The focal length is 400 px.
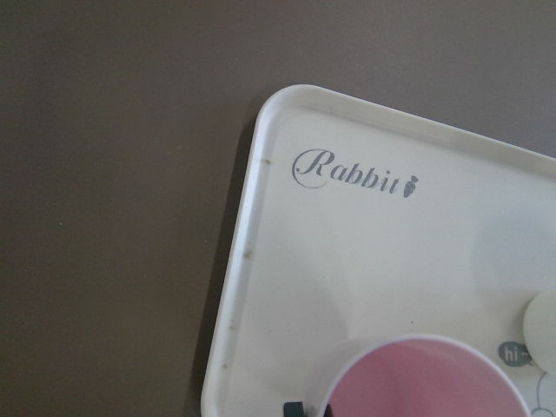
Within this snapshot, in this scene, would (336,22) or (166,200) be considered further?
(336,22)

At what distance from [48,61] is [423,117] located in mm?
242

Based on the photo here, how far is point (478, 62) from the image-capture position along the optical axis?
0.308 m

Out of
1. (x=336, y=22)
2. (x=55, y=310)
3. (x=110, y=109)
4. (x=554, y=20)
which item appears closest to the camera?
(x=55, y=310)

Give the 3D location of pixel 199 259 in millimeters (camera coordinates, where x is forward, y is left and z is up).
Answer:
(233, 45, -28)

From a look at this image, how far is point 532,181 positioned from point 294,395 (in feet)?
0.758

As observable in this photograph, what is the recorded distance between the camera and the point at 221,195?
0.795ft

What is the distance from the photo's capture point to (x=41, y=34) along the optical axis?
232 mm

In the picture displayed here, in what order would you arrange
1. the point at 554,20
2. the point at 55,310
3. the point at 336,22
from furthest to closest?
the point at 554,20, the point at 336,22, the point at 55,310

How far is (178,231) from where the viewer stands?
23.2cm

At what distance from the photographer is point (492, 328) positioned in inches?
10.65

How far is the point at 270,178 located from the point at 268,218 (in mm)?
25

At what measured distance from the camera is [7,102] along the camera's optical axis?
22.1cm

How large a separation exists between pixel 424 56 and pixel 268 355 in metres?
0.236

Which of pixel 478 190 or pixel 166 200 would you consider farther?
pixel 478 190

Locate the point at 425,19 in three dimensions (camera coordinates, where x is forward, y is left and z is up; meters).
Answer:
(0.303, -0.110, 0.144)

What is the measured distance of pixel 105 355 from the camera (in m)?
0.213

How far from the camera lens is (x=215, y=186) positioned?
9.54 inches

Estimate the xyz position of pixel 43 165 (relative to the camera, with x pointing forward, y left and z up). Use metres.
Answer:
(0.221, 0.128, 0.025)

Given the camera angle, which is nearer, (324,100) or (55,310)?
(55,310)

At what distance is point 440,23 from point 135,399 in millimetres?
325

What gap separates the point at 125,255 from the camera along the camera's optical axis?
22.3 cm

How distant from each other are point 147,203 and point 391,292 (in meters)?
0.159
